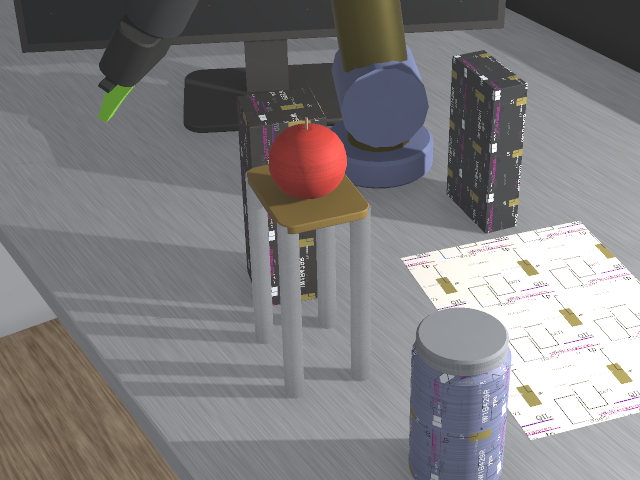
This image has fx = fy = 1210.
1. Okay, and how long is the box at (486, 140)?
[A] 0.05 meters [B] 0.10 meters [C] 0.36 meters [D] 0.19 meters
[D] 0.19 meters
